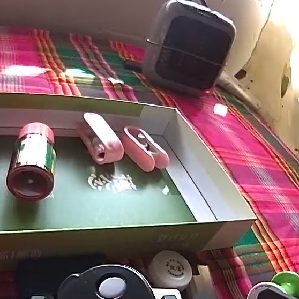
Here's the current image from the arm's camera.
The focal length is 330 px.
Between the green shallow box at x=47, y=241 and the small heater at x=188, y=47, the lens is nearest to the green shallow box.
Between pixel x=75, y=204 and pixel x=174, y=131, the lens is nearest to pixel x=75, y=204.
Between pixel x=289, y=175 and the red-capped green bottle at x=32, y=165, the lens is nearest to the red-capped green bottle at x=32, y=165.
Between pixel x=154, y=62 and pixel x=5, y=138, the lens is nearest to pixel x=5, y=138.
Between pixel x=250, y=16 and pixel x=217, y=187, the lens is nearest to pixel x=217, y=187.
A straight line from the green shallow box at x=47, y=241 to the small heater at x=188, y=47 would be 37.0 centimetres long.
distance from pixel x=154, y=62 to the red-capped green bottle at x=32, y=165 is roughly 30.9 centimetres
